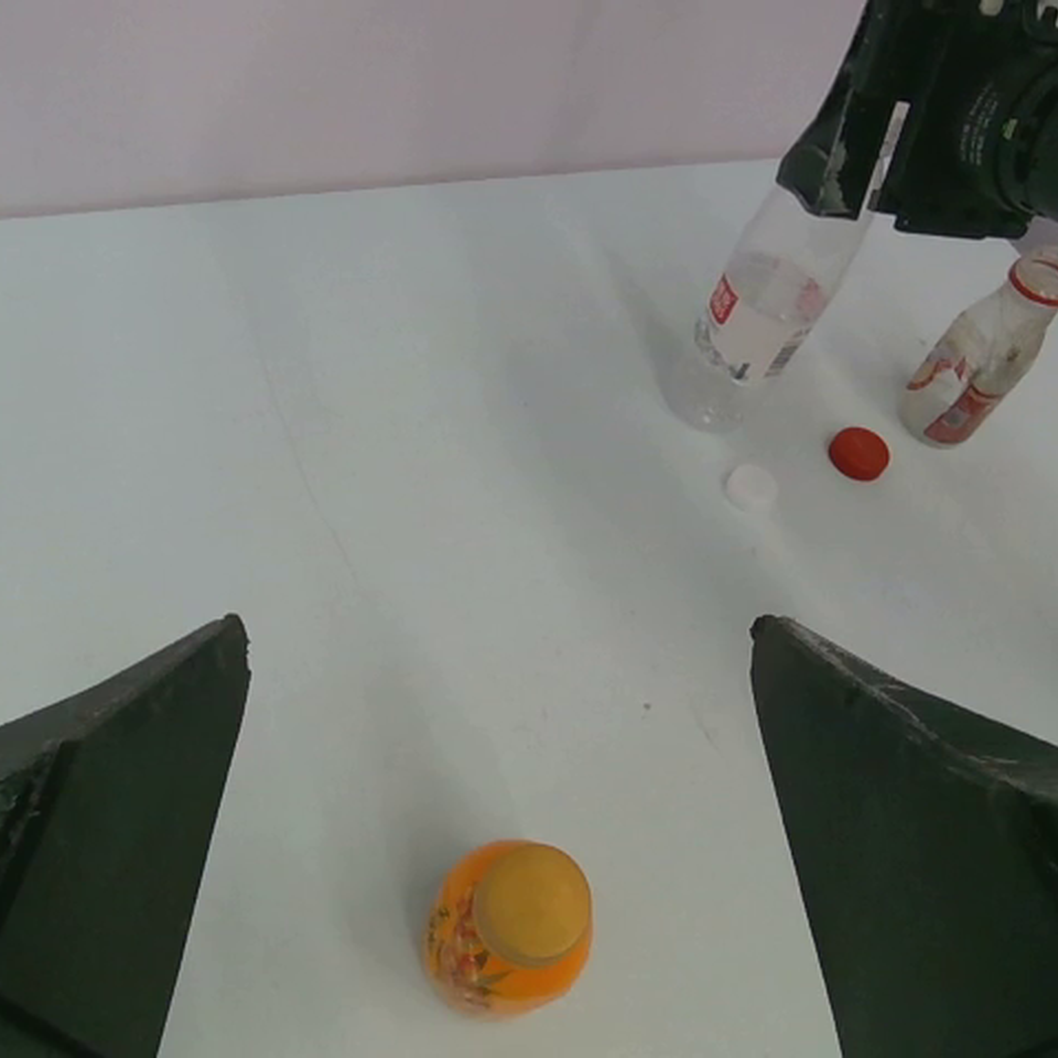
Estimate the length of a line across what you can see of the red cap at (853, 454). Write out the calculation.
Real size ≈ 4.2 cm
Edges: (829, 454), (889, 454)
Apparent size = 889 - 829 = 60 px
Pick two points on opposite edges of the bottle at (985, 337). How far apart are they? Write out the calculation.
Real size ≈ 5.9 cm
Edges: (959, 315), (1026, 373)
Apparent size = sqrt((1026 - 959)^2 + (373 - 315)^2) = 89 px
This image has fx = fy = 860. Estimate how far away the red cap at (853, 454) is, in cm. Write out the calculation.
Distance from the camera = focal length * real size / apparent size = 860 * 4.2 / 60 = 60.2 cm
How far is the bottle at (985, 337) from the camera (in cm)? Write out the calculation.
Distance from the camera = focal length * real size / apparent size = 860 * 5.9 / 89 = 57.0 cm
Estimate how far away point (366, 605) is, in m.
0.480
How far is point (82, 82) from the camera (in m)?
0.552
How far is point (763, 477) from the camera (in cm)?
57.4
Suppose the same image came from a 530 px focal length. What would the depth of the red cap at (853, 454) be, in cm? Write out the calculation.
Distance from the camera = focal length * real size / apparent size = 530 * 4.2 / 60 = 37.1 cm
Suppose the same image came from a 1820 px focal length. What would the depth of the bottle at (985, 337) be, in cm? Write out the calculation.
Distance from the camera = focal length * real size / apparent size = 1820 * 5.9 / 89 = 120.7 cm
